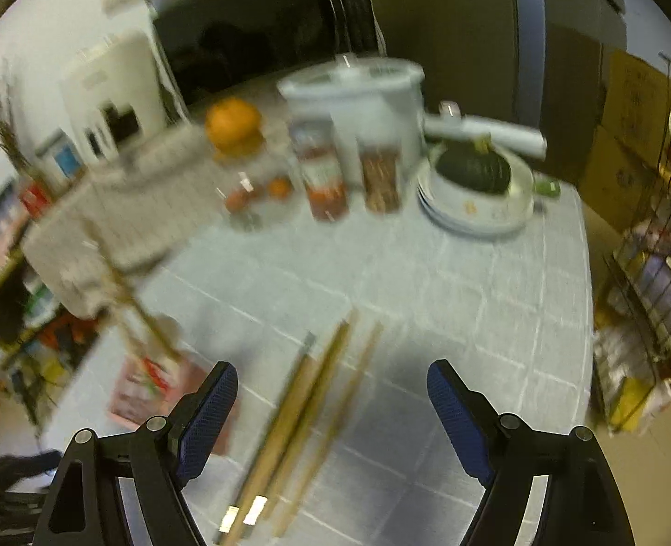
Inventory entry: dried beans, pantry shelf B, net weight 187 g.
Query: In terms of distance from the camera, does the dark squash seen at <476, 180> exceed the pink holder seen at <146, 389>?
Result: yes
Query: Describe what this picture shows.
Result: A blurry view from above a table with a pale grid-patterned cloth, where a gripper reaches toward some thin sticks, with a white cooker, jars and a bowl behind them.
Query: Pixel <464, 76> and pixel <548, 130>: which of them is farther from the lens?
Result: pixel <464, 76>
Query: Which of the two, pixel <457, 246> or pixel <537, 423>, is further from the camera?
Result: pixel <457, 246>
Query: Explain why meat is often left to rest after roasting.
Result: Resting lets the juices settle back into the meat so that fewer run out when it is cut.
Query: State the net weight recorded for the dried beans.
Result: The recorded net weight of the dried beans is 187 g.
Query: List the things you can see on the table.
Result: Thin sticks, pink holder, jars, white cooker, bowl, dark green squash
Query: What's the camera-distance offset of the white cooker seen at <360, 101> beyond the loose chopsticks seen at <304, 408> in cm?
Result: 8.1 cm
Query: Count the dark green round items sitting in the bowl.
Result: There is one dark green round item in the bowl.
